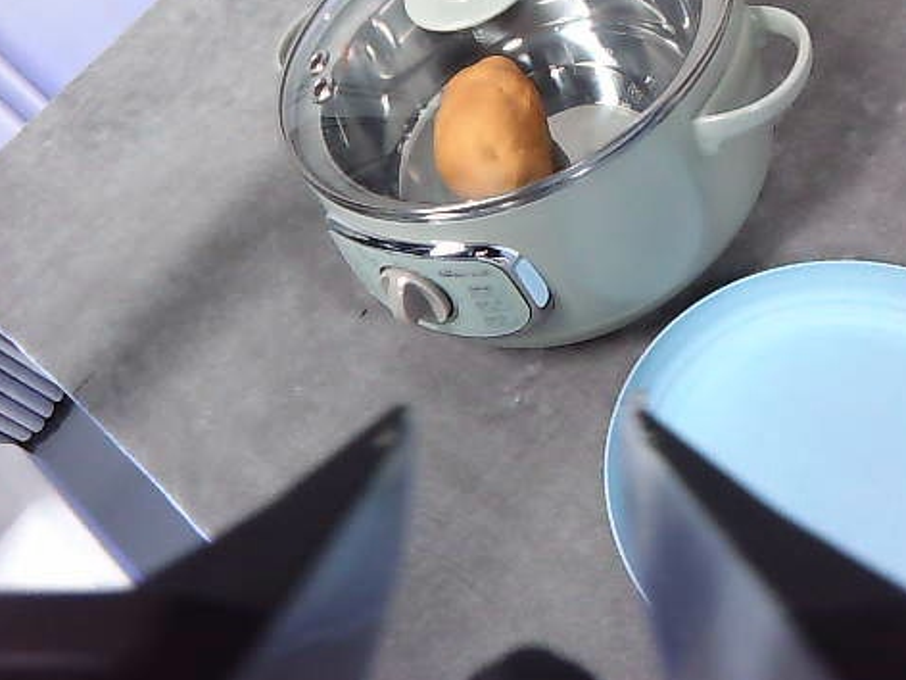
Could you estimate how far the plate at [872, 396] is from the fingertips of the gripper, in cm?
roughly 31.4 cm
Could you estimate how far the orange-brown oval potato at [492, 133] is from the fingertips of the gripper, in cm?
roughly 32.5 cm
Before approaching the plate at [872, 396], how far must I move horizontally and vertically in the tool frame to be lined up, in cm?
right: 16.3 cm, then down: 13.0 cm
